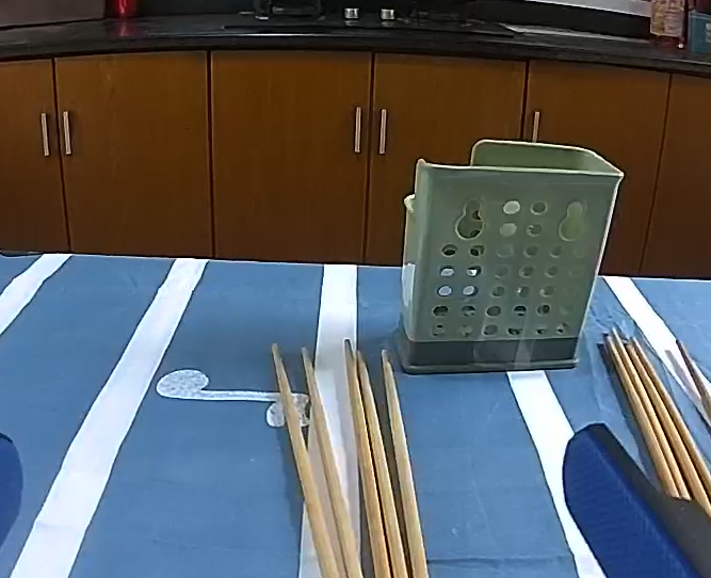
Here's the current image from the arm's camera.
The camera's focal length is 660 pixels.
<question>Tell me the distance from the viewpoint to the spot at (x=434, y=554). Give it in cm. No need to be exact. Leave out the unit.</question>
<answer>29</answer>
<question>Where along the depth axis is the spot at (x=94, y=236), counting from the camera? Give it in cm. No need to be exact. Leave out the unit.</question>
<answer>157</answer>
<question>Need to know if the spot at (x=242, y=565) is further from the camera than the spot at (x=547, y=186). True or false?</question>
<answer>false</answer>
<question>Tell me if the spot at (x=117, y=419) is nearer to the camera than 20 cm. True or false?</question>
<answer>false</answer>
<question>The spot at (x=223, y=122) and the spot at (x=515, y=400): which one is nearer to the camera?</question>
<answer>spot at (x=515, y=400)</answer>
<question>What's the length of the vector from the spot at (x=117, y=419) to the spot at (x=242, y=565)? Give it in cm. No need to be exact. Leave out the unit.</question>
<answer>13</answer>
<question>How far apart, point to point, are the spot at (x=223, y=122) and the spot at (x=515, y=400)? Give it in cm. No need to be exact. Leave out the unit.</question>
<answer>123</answer>
